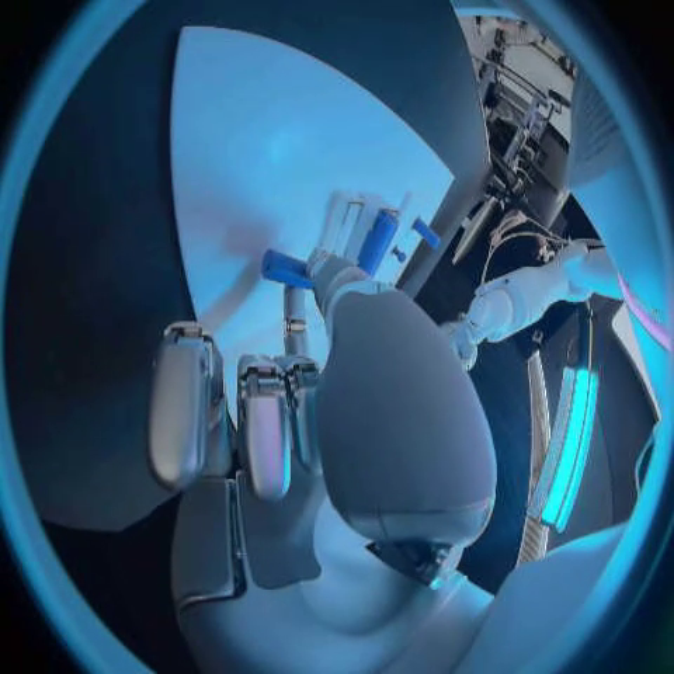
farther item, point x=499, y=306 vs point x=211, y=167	point x=499, y=306
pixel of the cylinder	x=375, y=238
